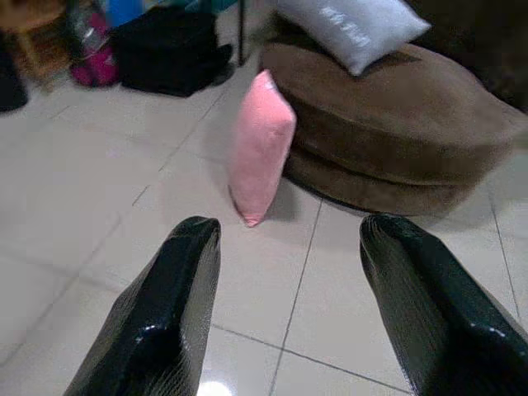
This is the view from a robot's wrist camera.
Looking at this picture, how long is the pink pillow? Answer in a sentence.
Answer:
At full length, the pink pillow measures close to 37.0 centimetres.
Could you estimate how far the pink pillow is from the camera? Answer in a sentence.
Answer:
From the lens, the pink pillow is about 80.7 centimetres away.
